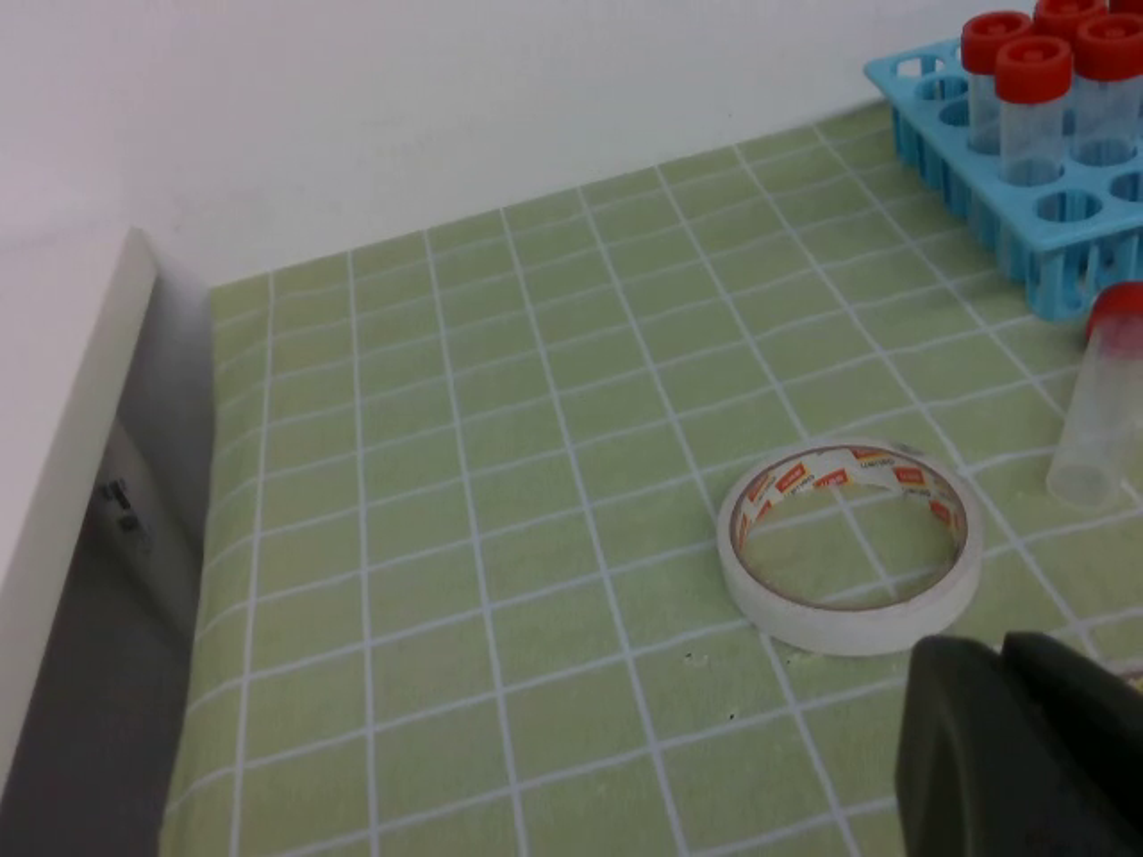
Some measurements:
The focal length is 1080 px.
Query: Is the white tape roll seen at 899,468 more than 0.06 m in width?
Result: Yes.
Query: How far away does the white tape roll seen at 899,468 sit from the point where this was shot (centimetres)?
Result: About 43.4 cm.
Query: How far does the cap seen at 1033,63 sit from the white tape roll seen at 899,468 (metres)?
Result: About 0.186 m.
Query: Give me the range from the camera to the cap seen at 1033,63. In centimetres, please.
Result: About 46.4 cm.
